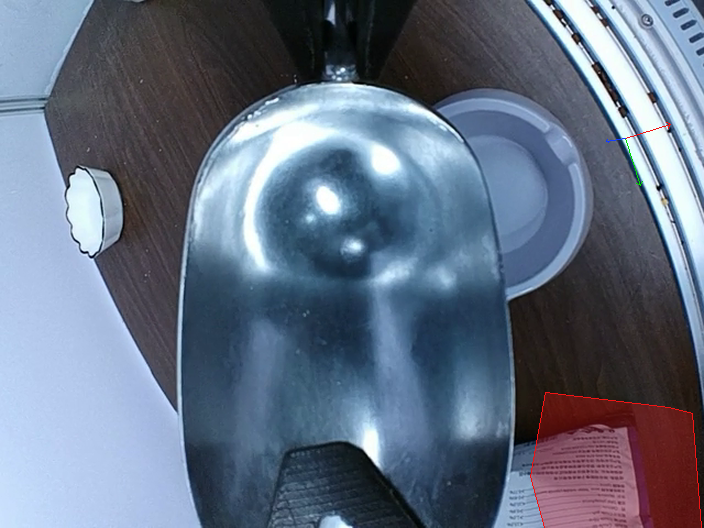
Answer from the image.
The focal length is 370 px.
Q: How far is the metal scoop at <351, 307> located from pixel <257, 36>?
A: 32.4 cm.
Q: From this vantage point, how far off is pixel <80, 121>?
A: 49.1 cm.
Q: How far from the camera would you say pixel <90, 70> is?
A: 45.1 cm.
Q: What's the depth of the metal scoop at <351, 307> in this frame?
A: 12.0 cm.
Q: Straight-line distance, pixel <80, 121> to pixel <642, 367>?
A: 82.3 cm.
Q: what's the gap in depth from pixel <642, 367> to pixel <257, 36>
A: 7.1 cm.
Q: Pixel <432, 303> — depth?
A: 11.5 cm.
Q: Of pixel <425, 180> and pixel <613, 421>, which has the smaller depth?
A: Pixel <425, 180>.
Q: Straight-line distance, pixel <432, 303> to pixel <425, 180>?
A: 3.8 cm.
